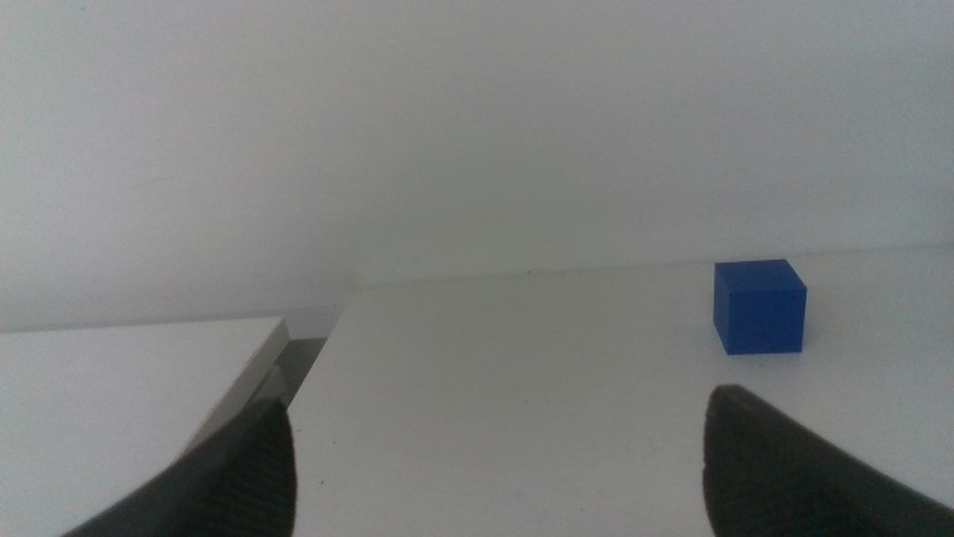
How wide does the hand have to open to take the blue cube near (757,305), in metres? 0.062
